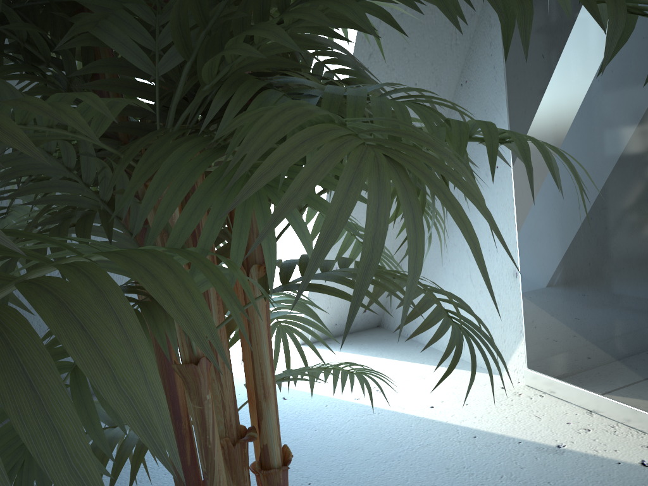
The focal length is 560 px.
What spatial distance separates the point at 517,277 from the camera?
1853mm

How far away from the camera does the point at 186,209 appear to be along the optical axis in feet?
1.19

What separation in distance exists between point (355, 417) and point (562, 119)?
109 cm

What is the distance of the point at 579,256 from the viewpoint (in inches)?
63.4

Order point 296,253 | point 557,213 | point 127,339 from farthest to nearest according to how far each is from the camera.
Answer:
point 296,253, point 557,213, point 127,339

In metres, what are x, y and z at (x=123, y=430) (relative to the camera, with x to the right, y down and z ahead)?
(-0.14, 0.13, 0.40)

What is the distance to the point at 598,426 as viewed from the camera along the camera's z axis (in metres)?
1.56

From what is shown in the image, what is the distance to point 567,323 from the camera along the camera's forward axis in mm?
1686

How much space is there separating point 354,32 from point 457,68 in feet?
1.43

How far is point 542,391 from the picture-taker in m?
1.82

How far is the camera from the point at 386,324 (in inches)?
108

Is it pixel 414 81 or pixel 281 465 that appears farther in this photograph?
pixel 414 81

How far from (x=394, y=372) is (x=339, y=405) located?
34 centimetres

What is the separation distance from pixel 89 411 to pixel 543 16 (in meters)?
1.63

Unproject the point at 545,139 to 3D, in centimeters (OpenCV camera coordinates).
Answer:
(66, -31, 166)

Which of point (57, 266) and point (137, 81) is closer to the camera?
point (57, 266)

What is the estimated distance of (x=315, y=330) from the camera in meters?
2.61

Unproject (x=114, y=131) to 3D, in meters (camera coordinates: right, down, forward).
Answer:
(-0.19, -0.10, 0.51)

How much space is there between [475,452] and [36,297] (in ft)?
4.87

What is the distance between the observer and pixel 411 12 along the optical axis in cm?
173

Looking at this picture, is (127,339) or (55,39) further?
(55,39)

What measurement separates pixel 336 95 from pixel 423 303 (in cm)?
37

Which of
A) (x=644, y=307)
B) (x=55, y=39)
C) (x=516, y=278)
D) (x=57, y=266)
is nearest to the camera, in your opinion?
(x=57, y=266)
